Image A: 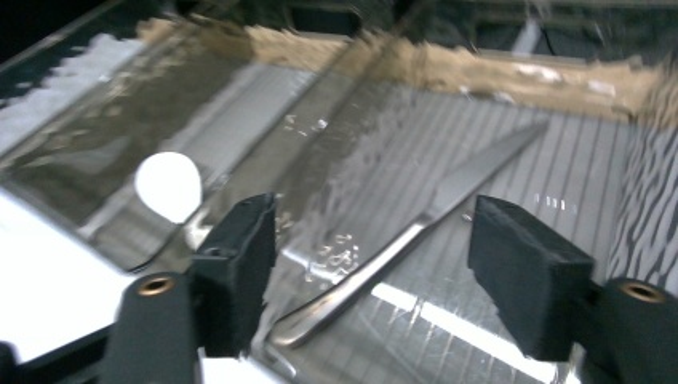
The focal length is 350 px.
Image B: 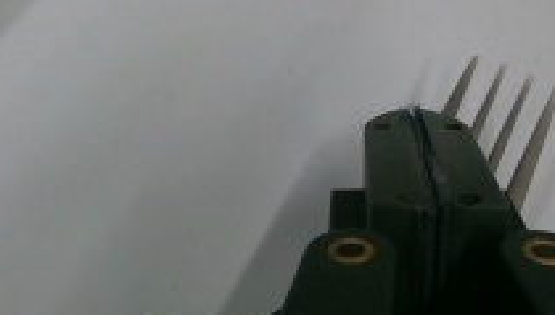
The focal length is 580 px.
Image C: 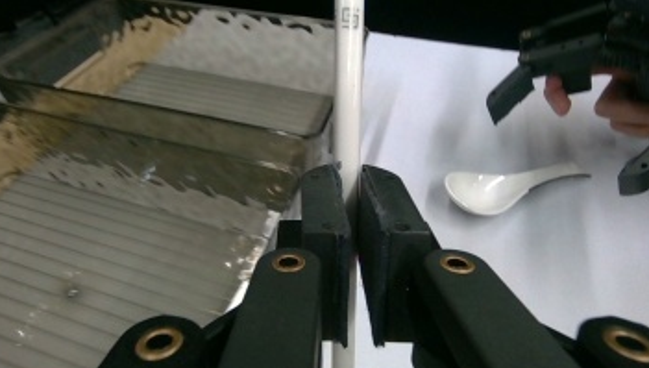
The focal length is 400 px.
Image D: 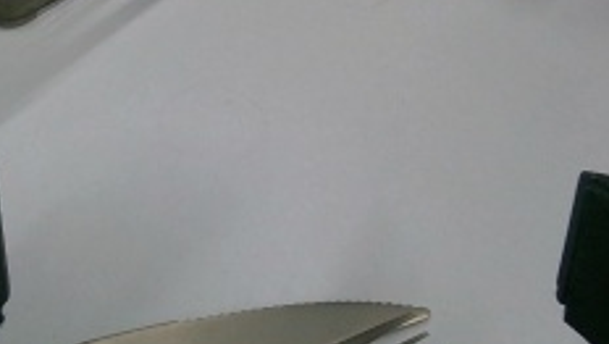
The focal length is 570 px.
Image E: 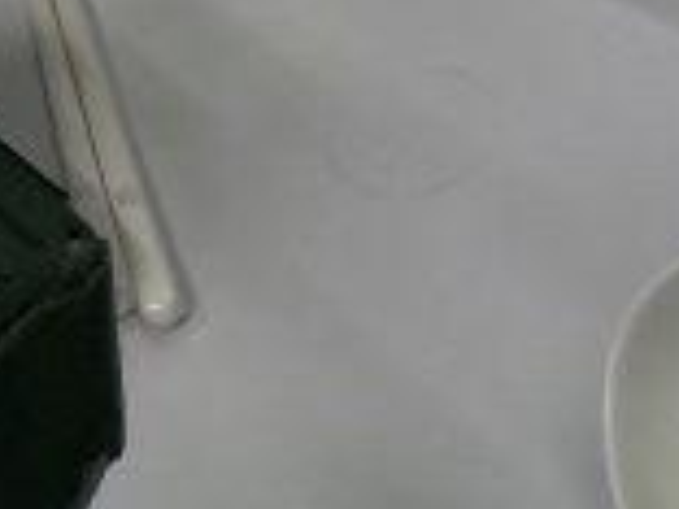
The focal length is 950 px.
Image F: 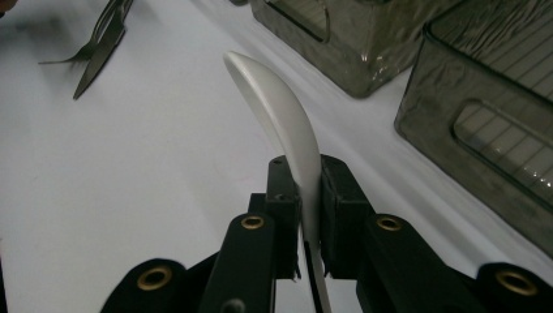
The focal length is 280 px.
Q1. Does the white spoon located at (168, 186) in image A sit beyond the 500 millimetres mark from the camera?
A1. nope

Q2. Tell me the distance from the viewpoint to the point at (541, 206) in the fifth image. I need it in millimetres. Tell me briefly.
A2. Maybe 186 millimetres.

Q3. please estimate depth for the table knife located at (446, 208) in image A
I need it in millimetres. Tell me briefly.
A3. 221 millimetres or so.

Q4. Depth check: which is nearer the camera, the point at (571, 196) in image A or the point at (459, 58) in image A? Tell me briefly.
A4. The point at (571, 196) in image A is nearer.

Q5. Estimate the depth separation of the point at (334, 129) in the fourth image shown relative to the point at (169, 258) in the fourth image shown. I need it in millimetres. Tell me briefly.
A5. Around 49 millimetres, I think.

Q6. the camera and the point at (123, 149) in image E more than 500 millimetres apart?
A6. nope

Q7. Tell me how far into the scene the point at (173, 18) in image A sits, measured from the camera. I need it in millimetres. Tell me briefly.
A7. The depth is 428 millimetres.

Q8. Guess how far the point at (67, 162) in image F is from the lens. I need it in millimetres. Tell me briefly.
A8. Around 224 millimetres.

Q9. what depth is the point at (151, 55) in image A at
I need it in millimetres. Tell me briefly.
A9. I'd say 284 millimetres.

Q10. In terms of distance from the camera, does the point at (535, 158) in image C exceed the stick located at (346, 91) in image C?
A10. yep

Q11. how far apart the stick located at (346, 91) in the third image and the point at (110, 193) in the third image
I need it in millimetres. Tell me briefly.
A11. It's about 266 millimetres.

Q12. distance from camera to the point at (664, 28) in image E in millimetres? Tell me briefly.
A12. Its depth is about 207 millimetres.

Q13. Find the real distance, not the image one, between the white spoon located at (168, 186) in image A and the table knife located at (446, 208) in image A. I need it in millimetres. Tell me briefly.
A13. That's roughly 203 millimetres.

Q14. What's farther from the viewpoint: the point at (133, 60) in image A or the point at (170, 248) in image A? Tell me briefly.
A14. The point at (133, 60) in image A is the more distant one.

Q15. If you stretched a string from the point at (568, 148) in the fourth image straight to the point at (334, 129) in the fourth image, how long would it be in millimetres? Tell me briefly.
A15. Roughly 92 millimetres in a straight line.

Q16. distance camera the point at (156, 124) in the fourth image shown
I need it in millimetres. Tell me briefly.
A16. The camera is 198 millimetres from the point at (156, 124) in the fourth image shown.

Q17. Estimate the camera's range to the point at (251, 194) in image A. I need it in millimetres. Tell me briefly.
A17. 186 millimetres or so.

